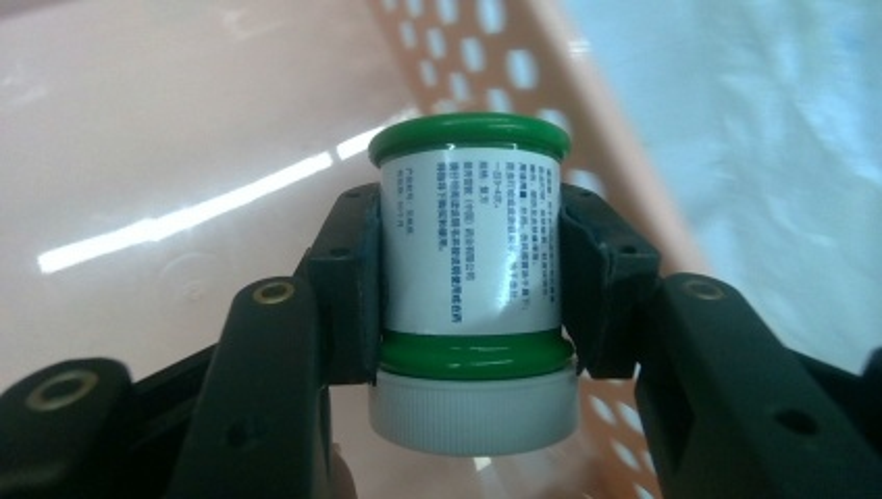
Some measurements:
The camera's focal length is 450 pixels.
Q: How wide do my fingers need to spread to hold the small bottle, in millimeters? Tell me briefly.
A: Looks like 30 mm.
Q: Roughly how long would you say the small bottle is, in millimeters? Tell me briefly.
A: Somewhere around 57 mm.
